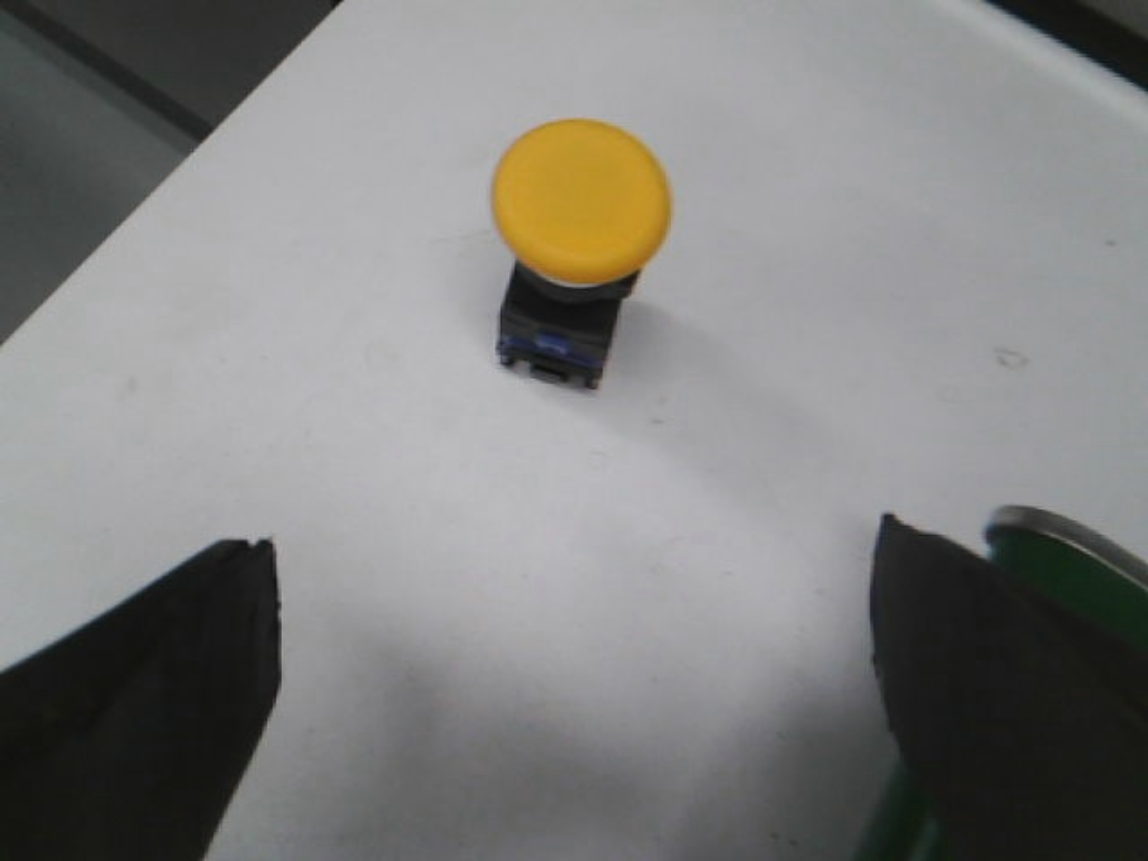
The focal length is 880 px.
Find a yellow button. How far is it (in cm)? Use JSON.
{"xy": [580, 196], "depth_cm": 18.5}
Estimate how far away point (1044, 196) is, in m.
0.28
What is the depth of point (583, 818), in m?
0.21
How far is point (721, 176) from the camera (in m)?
0.27
